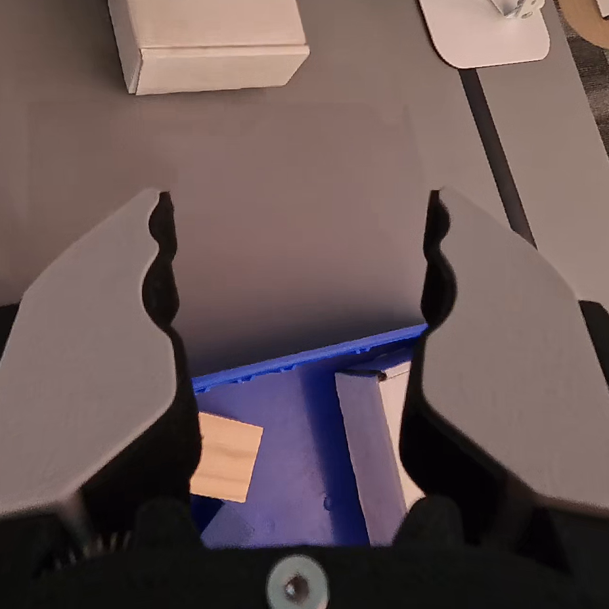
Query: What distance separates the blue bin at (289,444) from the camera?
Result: The depth is 14.1 inches.
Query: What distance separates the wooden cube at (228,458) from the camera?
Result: The depth is 11.7 inches.
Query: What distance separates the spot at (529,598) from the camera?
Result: The depth is 2.2 inches.
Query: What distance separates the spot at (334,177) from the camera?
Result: The depth is 15.3 inches.
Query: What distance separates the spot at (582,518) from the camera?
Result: The depth is 2.6 inches.
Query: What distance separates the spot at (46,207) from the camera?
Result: The depth is 11.8 inches.
